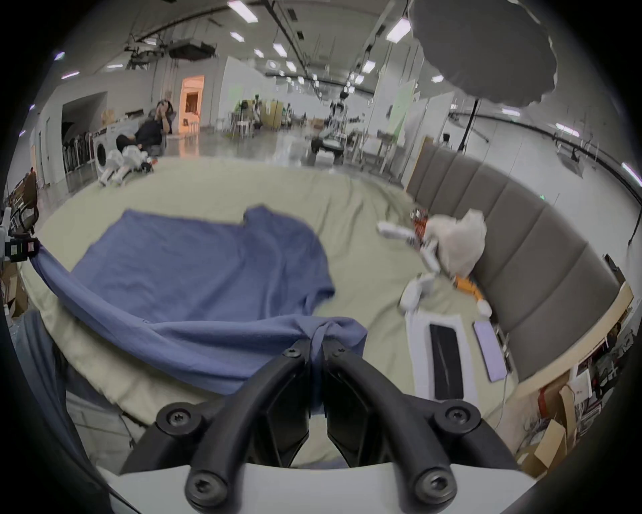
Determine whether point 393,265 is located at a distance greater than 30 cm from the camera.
yes
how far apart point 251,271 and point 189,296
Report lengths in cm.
12.7 cm
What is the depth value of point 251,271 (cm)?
35.0 cm
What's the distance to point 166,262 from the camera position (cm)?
30.8 cm
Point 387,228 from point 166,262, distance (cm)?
60.3 cm
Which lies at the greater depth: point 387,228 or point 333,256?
point 387,228
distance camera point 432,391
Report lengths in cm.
22.5 cm
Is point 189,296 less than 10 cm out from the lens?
no
